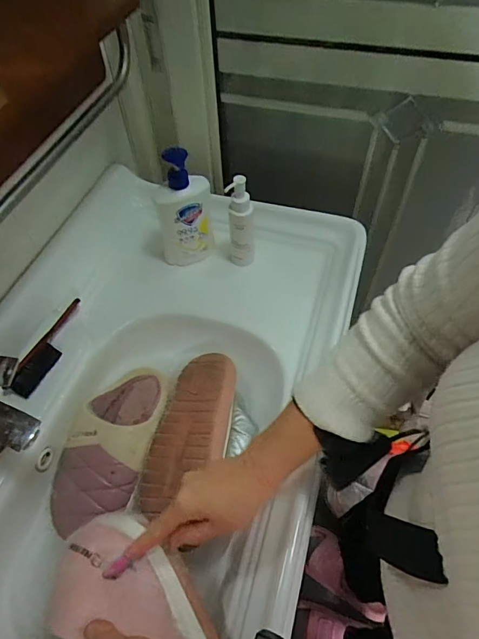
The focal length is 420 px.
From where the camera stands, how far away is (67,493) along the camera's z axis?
0.545 meters

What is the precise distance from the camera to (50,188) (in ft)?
2.273

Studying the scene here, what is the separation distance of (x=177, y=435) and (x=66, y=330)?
0.748 ft

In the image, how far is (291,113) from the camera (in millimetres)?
709

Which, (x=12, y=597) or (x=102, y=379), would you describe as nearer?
(x=12, y=597)

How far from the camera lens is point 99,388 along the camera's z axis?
24.90 inches

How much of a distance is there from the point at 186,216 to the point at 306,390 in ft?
1.196

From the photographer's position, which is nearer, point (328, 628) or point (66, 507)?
point (66, 507)

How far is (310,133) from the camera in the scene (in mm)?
751

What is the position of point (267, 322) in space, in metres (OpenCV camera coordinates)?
(0.053, 0.006, 0.786)

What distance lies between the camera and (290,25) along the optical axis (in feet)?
2.131

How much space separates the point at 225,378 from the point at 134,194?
0.399 metres

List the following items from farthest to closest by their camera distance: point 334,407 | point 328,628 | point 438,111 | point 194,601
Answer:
point 328,628, point 438,111, point 194,601, point 334,407

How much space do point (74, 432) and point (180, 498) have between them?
9.34 inches

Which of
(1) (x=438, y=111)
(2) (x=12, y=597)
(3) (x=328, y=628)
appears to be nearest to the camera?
(2) (x=12, y=597)

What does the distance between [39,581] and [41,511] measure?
0.083 metres

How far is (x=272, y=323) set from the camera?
2.565ft

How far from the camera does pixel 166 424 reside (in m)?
0.606

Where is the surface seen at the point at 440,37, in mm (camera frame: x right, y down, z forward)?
(272, -383, 566)

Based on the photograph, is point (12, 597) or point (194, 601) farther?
point (12, 597)

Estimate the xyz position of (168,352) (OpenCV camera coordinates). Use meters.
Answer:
(-0.116, 0.054, 0.685)

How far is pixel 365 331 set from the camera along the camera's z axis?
364 mm

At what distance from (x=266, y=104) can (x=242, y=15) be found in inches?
5.16
